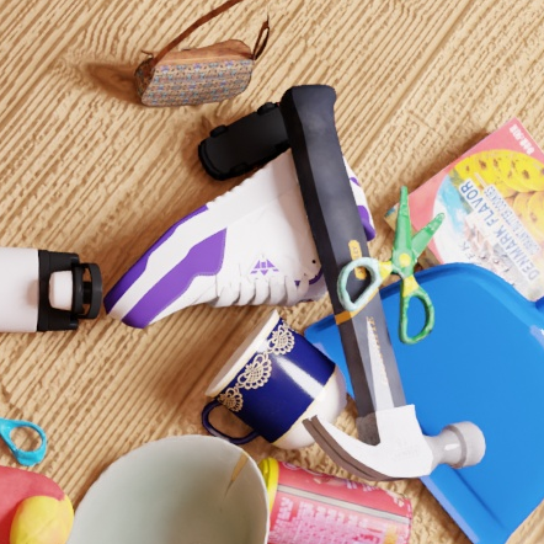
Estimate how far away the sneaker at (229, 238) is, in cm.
89.5
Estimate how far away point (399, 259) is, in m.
0.846
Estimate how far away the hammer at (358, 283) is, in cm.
86.2
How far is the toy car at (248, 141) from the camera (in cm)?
93.7
